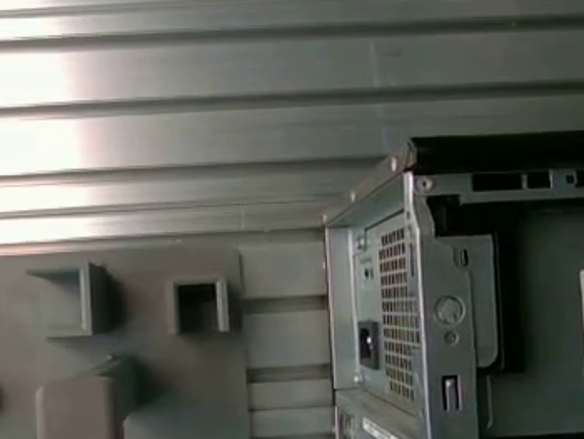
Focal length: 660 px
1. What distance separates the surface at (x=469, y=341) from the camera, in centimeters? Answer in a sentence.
The distance from the camera to the surface at (x=469, y=341) is 21.7 cm.
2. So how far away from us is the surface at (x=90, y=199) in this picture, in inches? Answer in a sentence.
In camera coordinates, the surface at (x=90, y=199) has a depth of 14.8 in.
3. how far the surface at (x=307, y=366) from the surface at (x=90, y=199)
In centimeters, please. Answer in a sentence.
distance from the surface at (x=307, y=366) to the surface at (x=90, y=199) is roughly 15.8 cm
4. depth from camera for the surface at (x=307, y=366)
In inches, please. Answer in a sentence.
From where the picture was taken, the surface at (x=307, y=366) is about 15.0 in away.
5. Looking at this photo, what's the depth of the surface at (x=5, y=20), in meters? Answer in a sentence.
Relative to the camera, the surface at (x=5, y=20) sits at a depth of 0.384 m.
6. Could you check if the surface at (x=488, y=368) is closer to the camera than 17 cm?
no
